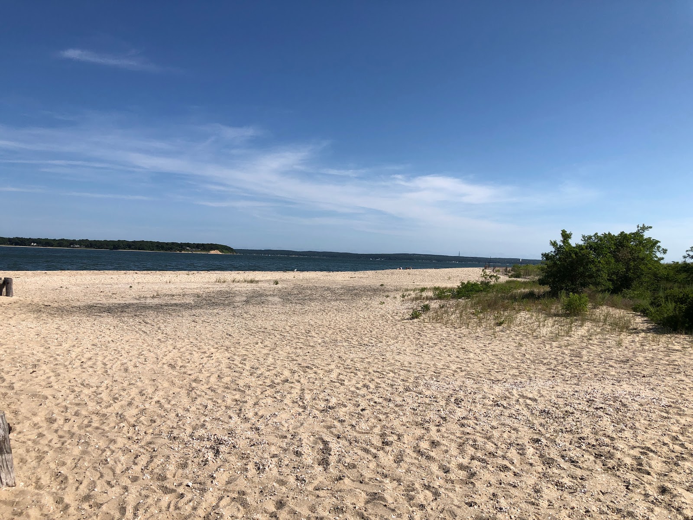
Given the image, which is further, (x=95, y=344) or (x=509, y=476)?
(x=95, y=344)

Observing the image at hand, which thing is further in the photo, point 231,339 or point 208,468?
point 231,339

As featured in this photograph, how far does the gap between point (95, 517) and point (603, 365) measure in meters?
8.45

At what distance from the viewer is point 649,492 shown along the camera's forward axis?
142 inches

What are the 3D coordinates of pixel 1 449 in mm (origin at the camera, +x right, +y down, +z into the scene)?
(-3160, 1733, 3551)

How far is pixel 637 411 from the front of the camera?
536cm

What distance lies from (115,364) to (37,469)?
12.8 ft

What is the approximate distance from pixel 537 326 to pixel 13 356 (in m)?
12.8

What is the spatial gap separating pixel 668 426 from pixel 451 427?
2.68m

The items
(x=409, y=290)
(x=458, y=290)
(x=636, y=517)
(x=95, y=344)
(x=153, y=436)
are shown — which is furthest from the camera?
(x=409, y=290)

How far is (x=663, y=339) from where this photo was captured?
957 centimetres

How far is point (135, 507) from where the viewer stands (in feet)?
11.6

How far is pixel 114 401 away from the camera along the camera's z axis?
589cm

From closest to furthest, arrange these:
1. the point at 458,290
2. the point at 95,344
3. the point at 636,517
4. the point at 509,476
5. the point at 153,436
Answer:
the point at 636,517 → the point at 509,476 → the point at 153,436 → the point at 95,344 → the point at 458,290

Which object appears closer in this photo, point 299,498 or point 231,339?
point 299,498

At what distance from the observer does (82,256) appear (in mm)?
77438

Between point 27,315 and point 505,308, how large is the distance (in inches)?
644

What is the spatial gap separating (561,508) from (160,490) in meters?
3.72

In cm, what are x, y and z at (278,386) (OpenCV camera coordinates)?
(-116, 215, 659)

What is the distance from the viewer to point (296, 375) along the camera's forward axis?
23.5 feet

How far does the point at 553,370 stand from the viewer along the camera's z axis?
24.4 feet

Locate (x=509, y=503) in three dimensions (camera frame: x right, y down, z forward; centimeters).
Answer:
(148, 221, 351)

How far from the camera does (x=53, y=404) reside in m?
5.71
